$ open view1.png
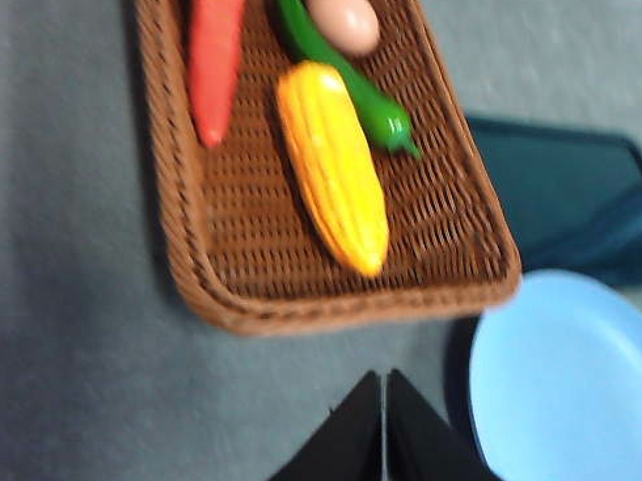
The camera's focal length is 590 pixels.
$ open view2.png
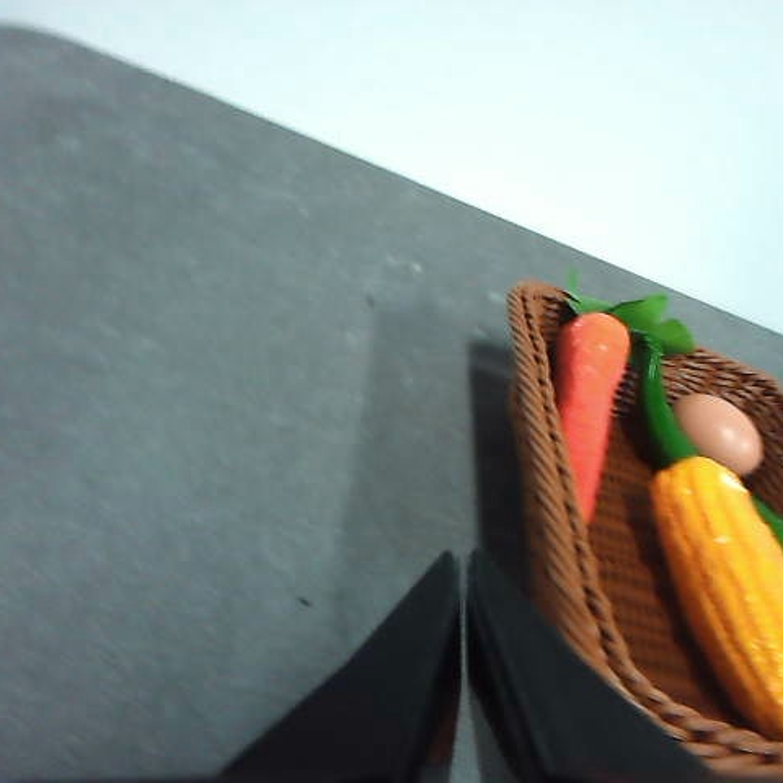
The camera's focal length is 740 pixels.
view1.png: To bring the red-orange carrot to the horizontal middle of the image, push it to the right.
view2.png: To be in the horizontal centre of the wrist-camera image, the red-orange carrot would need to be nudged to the left.
